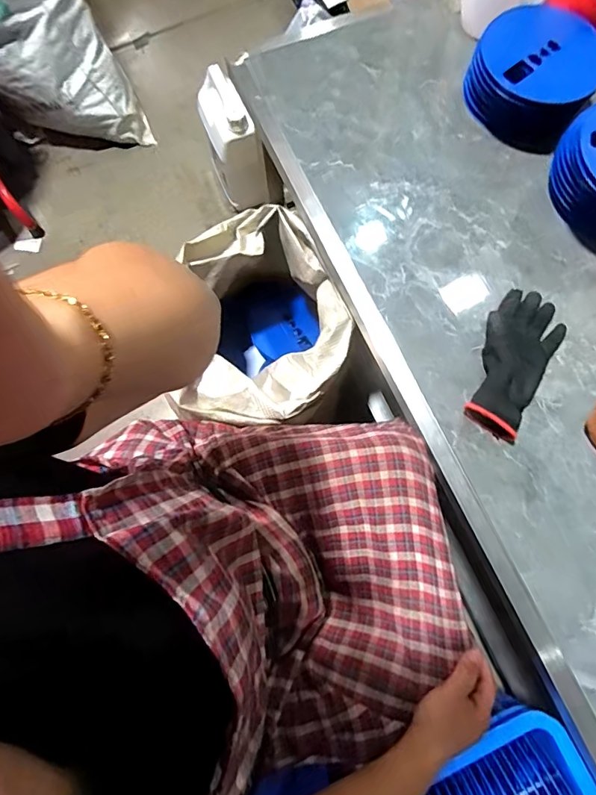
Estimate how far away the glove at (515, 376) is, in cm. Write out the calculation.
Opposite edges: (541, 296), (478, 425)
True span: about 18.3 cm
Span in the image = sqrt((541 - 478)^2 + (425 - 296)^2) = 144 px
Focal length: about 440 px
Depth = focal length * true span / span in the image = 440 * 18.3 / 144 = 55.9 cm
